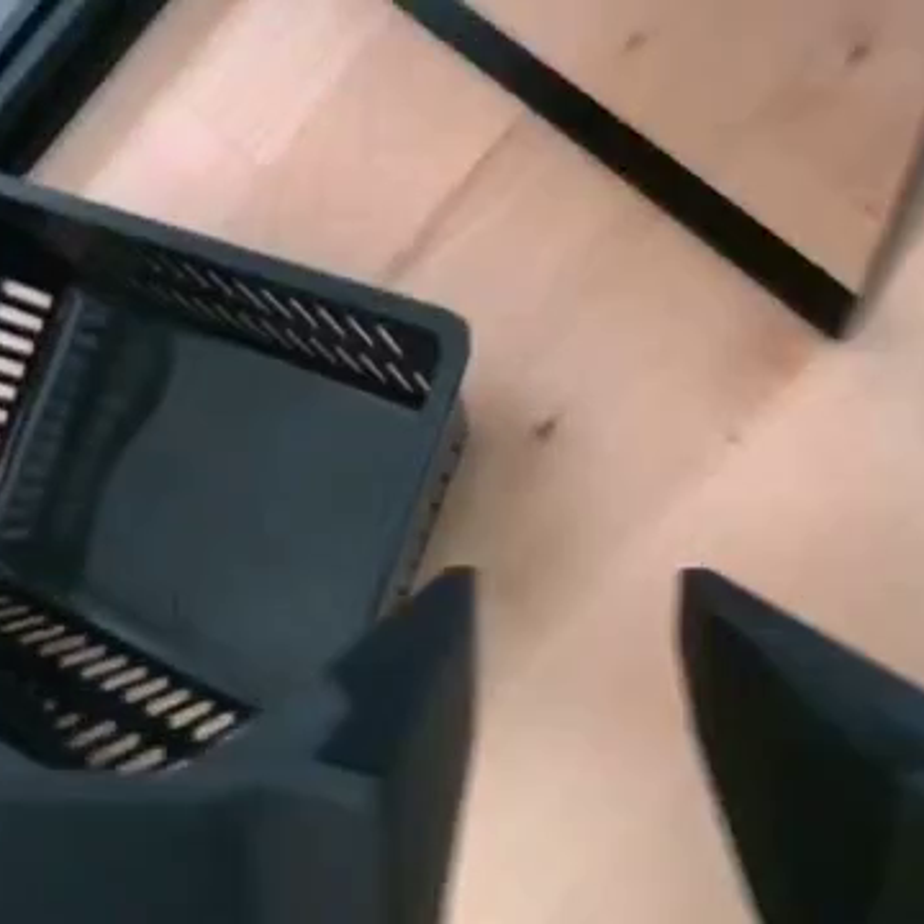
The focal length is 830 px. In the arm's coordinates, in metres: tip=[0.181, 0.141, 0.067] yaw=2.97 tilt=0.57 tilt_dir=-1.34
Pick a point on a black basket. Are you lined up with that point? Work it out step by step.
Black basket: at (85, 476)
Where the gripper would land: (635, 616)
Error right in the picture ≈ -0.150 m
Error up in the picture ≈ 0.038 m
Picture right, in the arm's axes = (cos(yaw), sin(yaw)) = (cos(2.97), sin(2.97)) = (-0.985, 0.171)
Picture up, in the arm's axes = (-sin(yaw), cos(yaw)) = (-0.171, -0.985)
Move = error right × picture right + error up × picture up = -0.150 × (-0.985, 0.171) + 0.038 × (-0.171, -0.985) = (0.141, -0.063) m
Target = tip + move = (0.181, 0.141) + (0.141, -0.063) = (0.322, 0.078) m
Length of the move = √(0.141² + (-0.063)²) = 0.154 m
Lined up (within 0.02 m)? 0.154 ≥ 0.02, so no
